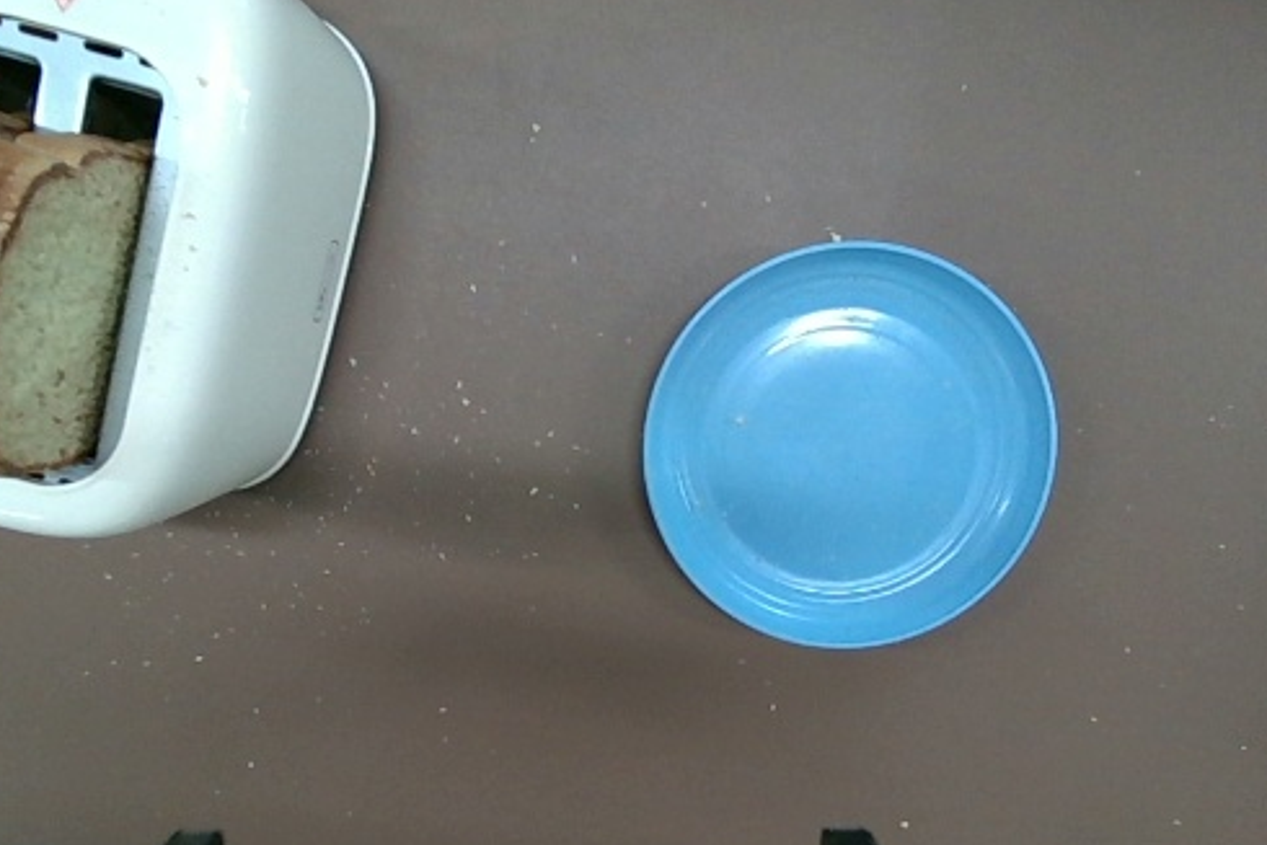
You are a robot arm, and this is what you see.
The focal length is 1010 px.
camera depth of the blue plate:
0.50 metres
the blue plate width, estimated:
0.20 metres
